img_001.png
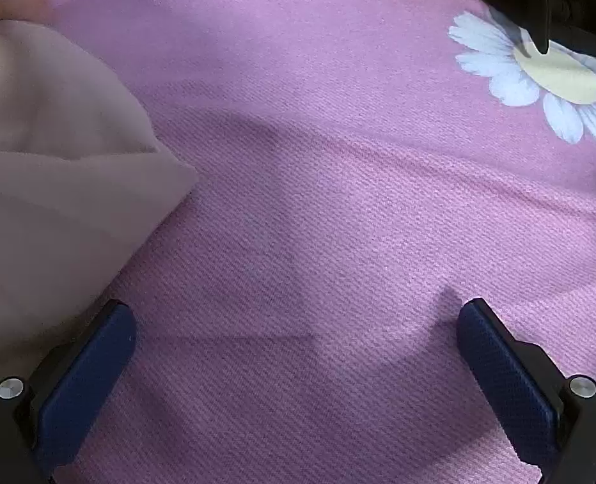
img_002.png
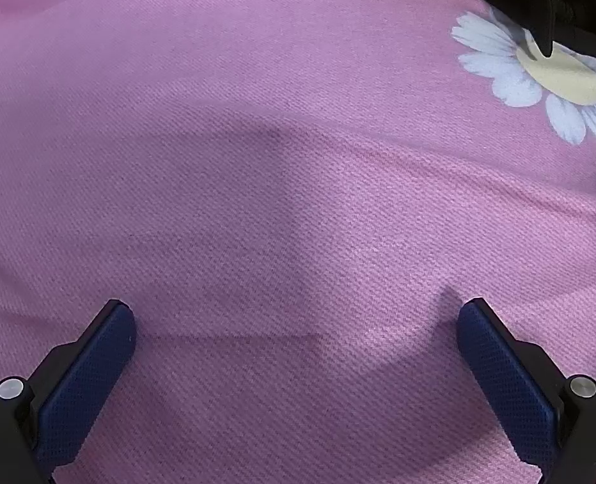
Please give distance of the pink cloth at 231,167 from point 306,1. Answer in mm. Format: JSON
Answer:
{"result_mm": 135}
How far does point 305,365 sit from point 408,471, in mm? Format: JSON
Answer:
{"result_mm": 43}
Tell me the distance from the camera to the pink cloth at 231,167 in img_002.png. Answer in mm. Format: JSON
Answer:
{"result_mm": 144}
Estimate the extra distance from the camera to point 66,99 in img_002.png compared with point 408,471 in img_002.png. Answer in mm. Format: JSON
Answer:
{"result_mm": 73}
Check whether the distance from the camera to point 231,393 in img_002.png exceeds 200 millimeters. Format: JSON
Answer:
{"result": false}
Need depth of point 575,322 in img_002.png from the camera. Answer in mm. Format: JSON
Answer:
{"result_mm": 111}
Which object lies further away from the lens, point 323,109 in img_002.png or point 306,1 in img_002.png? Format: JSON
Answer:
{"result": "point 306,1 in img_002.png"}
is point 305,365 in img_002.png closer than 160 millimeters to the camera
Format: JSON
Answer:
{"result": true}
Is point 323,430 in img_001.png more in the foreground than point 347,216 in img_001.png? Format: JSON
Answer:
{"result": true}
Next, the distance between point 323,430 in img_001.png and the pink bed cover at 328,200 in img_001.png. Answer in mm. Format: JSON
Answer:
{"result_mm": 76}
